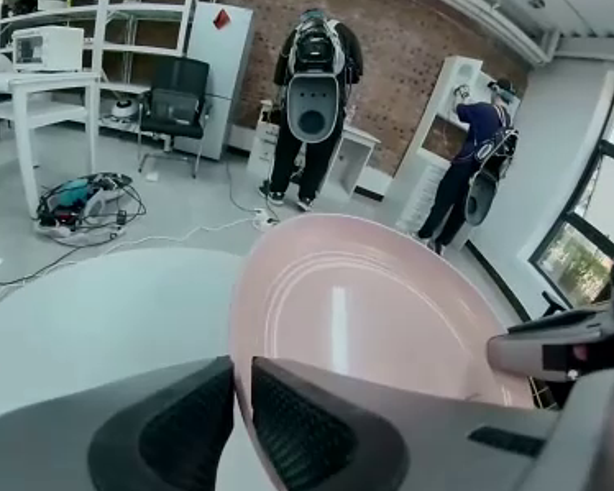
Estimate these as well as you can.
(1) nearer the camera? the spot at pixel (209, 81) or the spot at pixel (394, 347)
A. the spot at pixel (394, 347)
B. the spot at pixel (209, 81)
Solution: A.
(2) How much distance lies between the spot at pixel (394, 347) and the spot at pixel (271, 140), point to point?
A. 10.8 feet
B. 7.7 feet
Solution: B.
(3) the depth at the spot at pixel (271, 140)?
A. 3.3 feet
B. 15.9 feet
C. 1.5 feet
D. 7.3 feet
Solution: D.
(4) is the camera less than 12 feet away from the spot at pixel (463, 220)
A. Yes
B. No
Solution: A.
